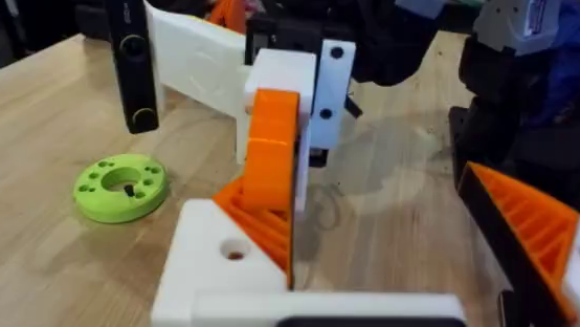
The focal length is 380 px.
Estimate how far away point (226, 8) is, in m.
0.65
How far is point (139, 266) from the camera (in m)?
0.33
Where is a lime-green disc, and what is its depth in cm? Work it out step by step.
Position in the image: (120, 191)
Edges: (74, 188), (166, 188)
Apparent size = 166 − 74 = 92 px
Physical size ≈ 8.8 cm
Distance from the camera = focal length × physical size ÷ apparent size = 380 × 8.8 ÷ 92 = 36.3 cm
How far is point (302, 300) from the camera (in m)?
0.13
